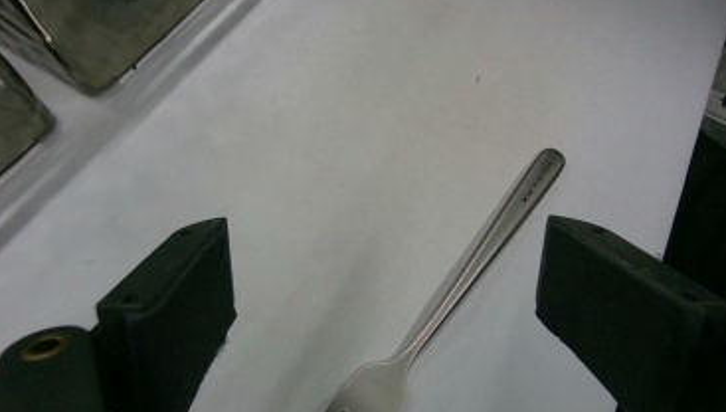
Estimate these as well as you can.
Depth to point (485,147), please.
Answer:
Estimated at 21.5 centimeters.
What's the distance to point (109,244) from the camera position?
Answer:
Maybe 17.3 centimeters.
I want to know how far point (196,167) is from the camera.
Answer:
I'd say 19.2 centimeters.
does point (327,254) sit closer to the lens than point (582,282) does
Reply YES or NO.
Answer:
NO
